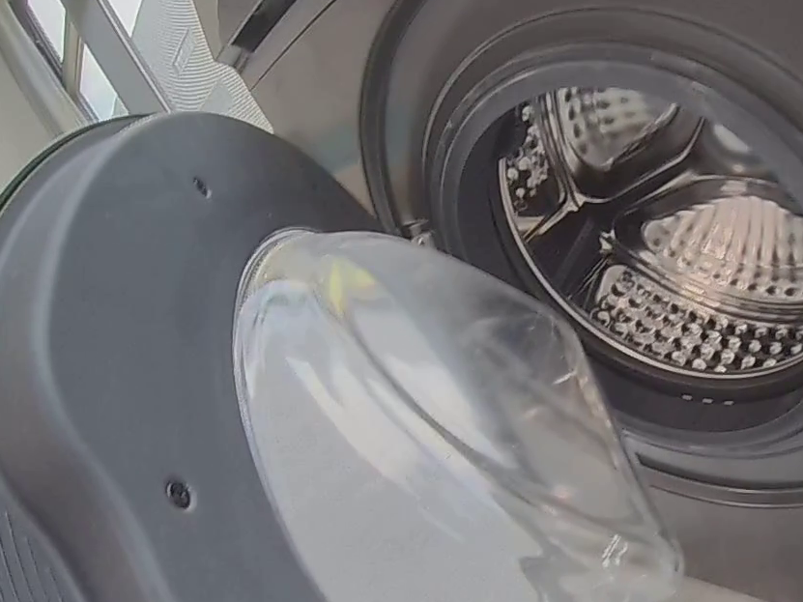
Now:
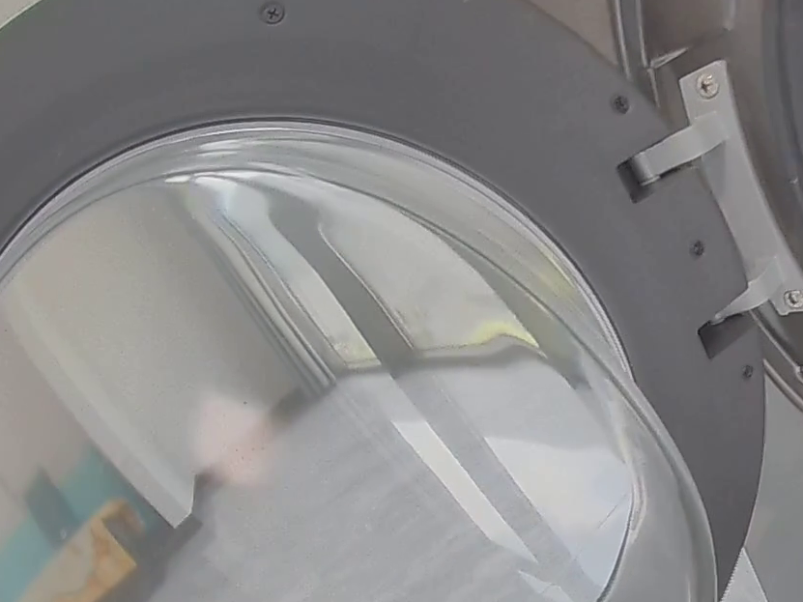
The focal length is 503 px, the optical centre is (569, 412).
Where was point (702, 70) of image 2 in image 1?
[421, 238]
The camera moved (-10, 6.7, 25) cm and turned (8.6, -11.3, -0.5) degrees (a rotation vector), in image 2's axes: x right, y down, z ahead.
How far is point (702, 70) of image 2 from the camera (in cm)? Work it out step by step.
Match in image 1: (421, 238)
Lens distortion: too large to triangulate
Depth by eye: about 19.3 cm
